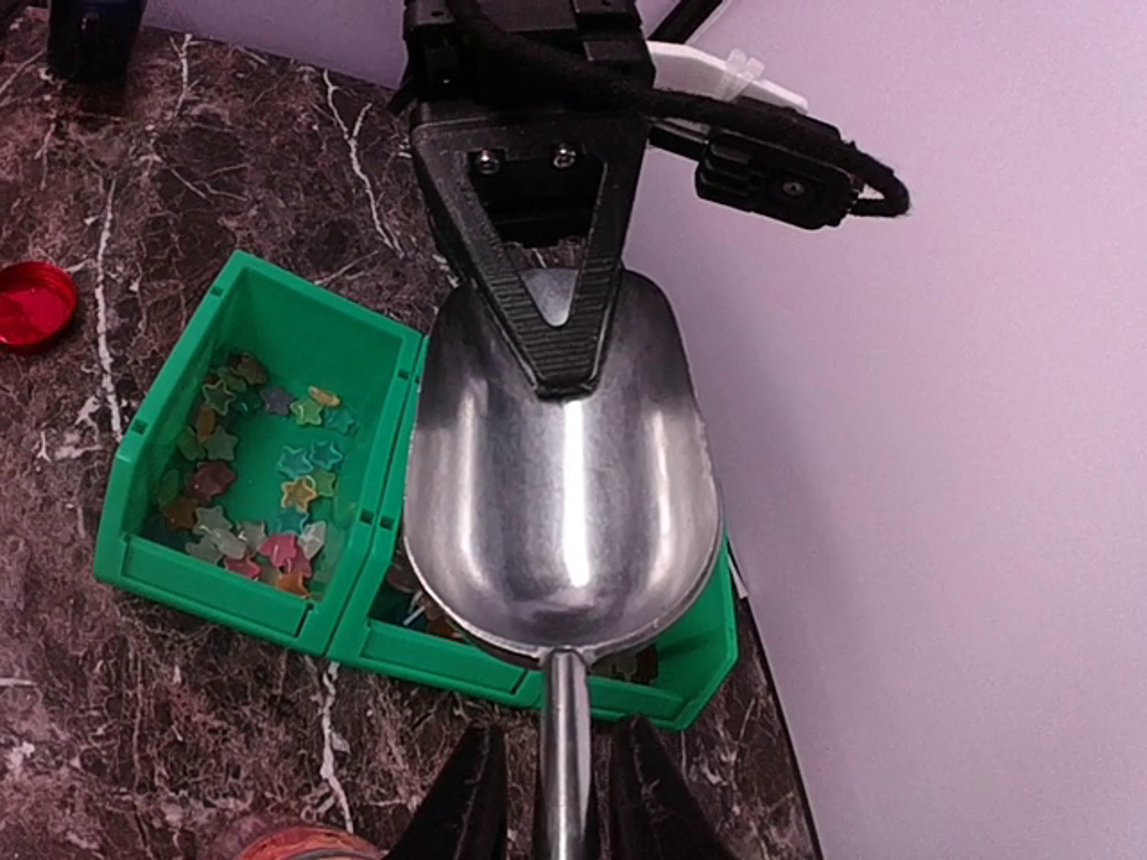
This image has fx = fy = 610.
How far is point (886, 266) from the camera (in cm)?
46.7
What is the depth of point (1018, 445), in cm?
36.9
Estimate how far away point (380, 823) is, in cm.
26.5
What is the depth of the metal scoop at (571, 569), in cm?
13.1
